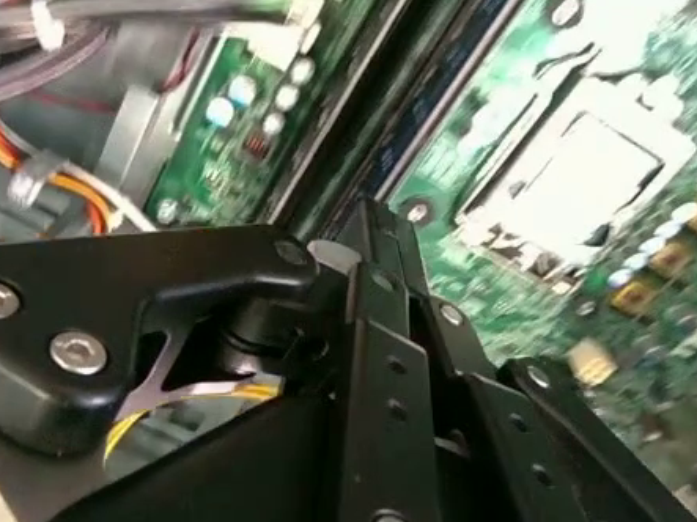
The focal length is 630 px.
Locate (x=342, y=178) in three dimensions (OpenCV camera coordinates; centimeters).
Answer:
(-0.2, -2.7, 20.4)

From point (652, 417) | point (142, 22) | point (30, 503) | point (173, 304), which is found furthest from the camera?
point (652, 417)

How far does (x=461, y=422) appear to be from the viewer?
10.0 cm

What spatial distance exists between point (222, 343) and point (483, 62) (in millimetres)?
123

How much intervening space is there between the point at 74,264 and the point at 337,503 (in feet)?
0.16

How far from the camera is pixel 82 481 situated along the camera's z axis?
70 mm

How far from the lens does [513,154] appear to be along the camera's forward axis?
7.86 inches

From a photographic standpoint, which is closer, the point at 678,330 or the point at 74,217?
the point at 74,217

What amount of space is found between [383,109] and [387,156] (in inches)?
0.61

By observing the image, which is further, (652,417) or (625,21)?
(652,417)

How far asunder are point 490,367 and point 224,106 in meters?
0.12

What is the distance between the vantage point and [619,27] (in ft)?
0.60

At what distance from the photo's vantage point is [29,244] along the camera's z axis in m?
0.09

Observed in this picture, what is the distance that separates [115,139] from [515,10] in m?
0.13

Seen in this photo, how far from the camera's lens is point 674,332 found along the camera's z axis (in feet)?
0.78

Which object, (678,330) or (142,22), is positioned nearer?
(142,22)

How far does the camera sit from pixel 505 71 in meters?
0.19

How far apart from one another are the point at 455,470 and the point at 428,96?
129 millimetres

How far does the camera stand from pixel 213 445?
0.07 metres

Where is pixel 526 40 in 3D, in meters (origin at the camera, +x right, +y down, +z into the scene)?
(0.052, -0.065, 0.185)

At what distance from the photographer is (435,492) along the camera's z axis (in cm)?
7.3

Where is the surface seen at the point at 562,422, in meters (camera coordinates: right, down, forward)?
(0.039, 0.029, 0.113)

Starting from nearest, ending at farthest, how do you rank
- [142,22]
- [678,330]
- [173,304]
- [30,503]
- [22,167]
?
1. [30,503]
2. [173,304]
3. [142,22]
4. [22,167]
5. [678,330]
